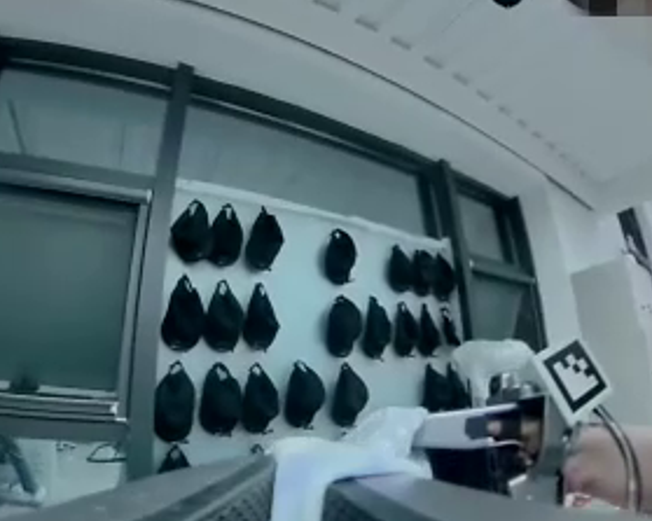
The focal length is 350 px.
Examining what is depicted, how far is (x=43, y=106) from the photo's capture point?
122.2 centimetres

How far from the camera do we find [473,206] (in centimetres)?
264.6

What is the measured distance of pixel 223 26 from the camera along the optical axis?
1318 millimetres

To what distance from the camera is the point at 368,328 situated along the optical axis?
1.620 meters

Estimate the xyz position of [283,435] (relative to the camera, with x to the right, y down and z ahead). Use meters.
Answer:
(-0.154, 0.690, 1.281)

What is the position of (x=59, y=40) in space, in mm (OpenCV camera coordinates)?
(-1158, -1018, 1178)

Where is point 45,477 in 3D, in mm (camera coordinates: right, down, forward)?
(-979, 777, 885)

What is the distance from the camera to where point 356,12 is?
1.595 metres

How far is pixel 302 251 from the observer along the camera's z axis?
160.2 centimetres

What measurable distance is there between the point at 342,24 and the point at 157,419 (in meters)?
1.927

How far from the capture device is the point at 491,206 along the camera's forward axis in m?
2.798

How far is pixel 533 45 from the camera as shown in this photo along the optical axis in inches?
69.24

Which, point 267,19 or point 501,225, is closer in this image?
point 267,19

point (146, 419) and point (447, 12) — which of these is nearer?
point (146, 419)

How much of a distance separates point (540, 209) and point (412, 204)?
1.203 meters

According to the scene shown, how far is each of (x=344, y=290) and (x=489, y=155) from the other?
1.496m

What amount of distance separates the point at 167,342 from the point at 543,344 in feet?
8.283

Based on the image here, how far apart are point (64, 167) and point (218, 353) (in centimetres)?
90.9

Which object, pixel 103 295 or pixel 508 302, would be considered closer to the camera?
pixel 103 295

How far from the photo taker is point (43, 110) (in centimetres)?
121.9

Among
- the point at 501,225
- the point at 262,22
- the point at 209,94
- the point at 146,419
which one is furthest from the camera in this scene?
the point at 501,225

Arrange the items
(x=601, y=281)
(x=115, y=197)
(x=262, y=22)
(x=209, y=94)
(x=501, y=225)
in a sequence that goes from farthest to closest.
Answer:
(x=501, y=225)
(x=601, y=281)
(x=209, y=94)
(x=262, y=22)
(x=115, y=197)

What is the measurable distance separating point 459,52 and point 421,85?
30.9 cm
